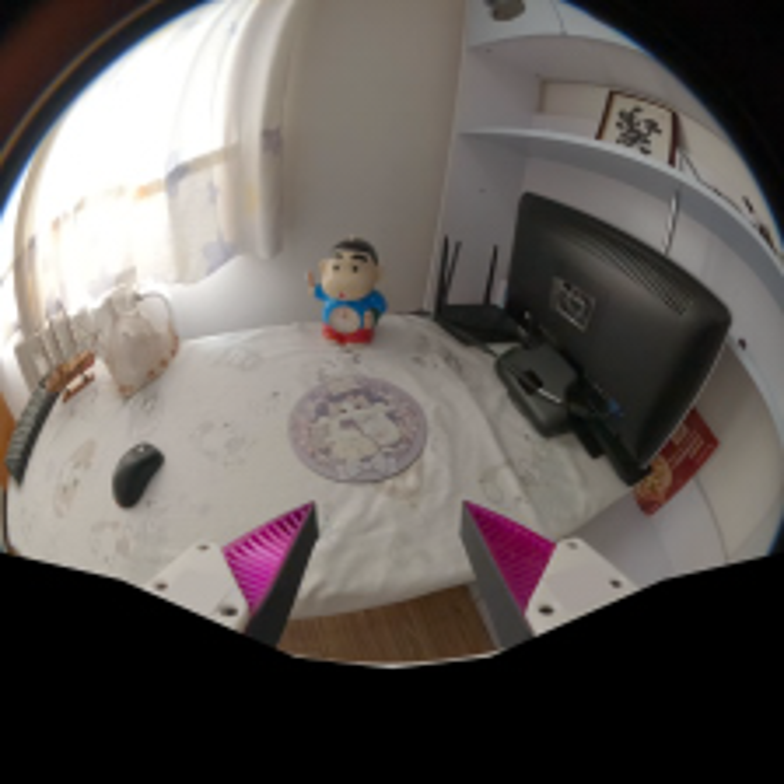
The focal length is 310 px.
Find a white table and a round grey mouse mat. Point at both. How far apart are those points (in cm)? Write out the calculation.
White table: pixel (246, 439), depth ≈ 44.4 cm
Round grey mouse mat: pixel (355, 428), depth ≈ 48.8 cm
Difference across the image ≈ 17.2 cm
Depth difference = 48.8 - 44.4 = 4.4 cm
Straight-line distance = √(difference across the image² + depth difference²) = √(17.2² + 4.4²) = 17.8 cm
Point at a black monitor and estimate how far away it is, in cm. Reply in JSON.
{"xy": [607, 323], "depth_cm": 38.2}
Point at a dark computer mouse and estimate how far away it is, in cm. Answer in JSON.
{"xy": [138, 470], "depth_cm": 32.8}
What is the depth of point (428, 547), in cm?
35.5
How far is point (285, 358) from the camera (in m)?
0.599
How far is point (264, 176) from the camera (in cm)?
53.8
